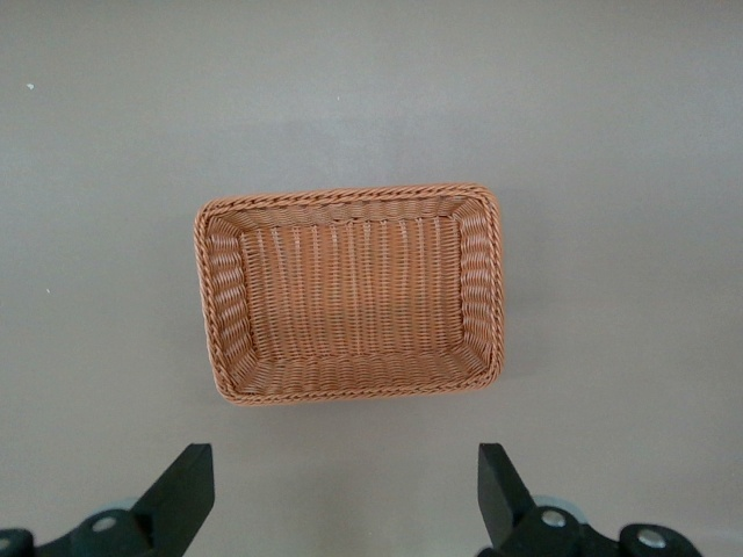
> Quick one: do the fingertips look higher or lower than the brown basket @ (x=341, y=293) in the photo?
Lower
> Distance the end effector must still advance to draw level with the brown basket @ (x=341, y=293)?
41.0 centimetres
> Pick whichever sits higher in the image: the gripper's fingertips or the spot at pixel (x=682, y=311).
The spot at pixel (x=682, y=311)
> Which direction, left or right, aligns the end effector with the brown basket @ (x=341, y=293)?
Left
